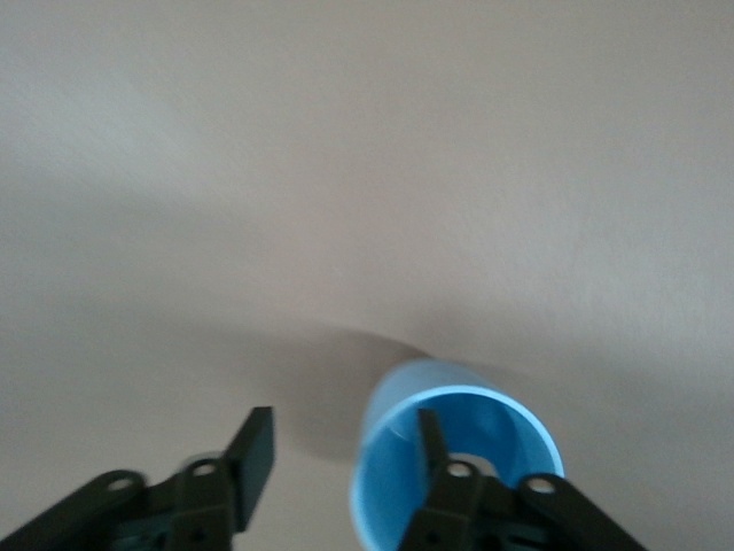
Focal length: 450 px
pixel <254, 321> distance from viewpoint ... 25 cm
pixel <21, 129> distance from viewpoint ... 23 cm
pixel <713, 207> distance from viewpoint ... 25 cm
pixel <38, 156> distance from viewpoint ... 23 cm
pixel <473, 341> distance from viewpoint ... 25 cm
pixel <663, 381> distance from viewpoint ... 26 cm
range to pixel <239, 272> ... 24 cm
